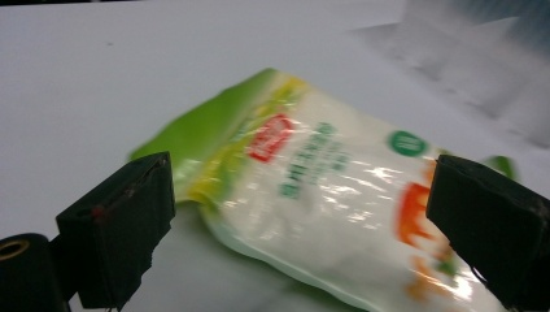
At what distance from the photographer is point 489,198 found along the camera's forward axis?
0.069 meters

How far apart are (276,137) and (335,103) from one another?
61 mm

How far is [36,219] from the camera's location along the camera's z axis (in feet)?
0.487

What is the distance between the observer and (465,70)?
0.308 meters

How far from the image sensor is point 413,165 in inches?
6.83

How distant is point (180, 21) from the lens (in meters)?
0.319

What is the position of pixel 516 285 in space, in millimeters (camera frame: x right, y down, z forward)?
(56, 30, 64)

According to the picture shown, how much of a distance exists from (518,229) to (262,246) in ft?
0.350

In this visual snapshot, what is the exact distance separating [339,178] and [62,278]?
0.136 meters

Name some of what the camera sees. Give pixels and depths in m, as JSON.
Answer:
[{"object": "bag", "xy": [324, 195], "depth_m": 0.160}]

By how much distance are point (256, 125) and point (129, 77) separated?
13.3cm

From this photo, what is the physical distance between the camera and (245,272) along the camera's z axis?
0.150 metres

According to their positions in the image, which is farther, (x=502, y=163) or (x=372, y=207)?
(x=502, y=163)

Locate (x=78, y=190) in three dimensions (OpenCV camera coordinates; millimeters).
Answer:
(-115, 20, 164)

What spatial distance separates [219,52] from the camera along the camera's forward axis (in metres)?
0.290

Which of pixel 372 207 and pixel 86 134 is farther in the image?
pixel 86 134

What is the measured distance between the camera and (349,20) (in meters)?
0.412

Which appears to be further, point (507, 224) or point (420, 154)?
point (420, 154)
